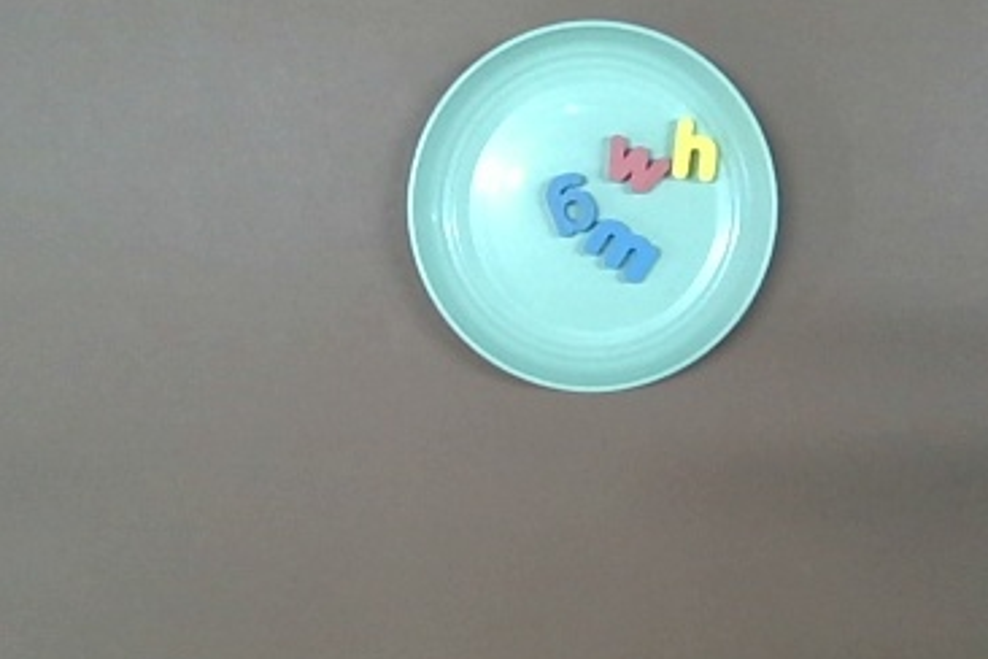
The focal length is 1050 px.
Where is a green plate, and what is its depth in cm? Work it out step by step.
Location: (479, 271)
Opposite edges: (408, 207), (778, 207)
Apparent size = 778 - 408 = 370 px
Actual size ~ 20.1 cm
Distance from the camera = focal length * actual size / apparent size = 1050 * 20.1 / 370 = 57.0 cm
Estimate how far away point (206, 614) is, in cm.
62.3
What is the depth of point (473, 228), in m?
0.589
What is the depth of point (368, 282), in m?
0.600
